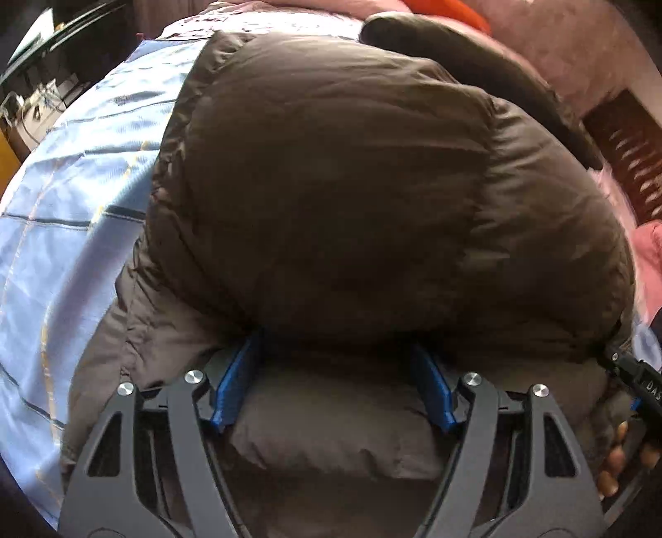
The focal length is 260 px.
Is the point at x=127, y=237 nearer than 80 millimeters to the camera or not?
no

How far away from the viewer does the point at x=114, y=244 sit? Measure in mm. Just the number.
116

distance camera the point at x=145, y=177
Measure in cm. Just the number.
13.8

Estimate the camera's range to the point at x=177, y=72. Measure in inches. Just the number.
8.7

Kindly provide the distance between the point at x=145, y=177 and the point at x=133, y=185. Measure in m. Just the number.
0.010

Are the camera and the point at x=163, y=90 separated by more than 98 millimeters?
yes

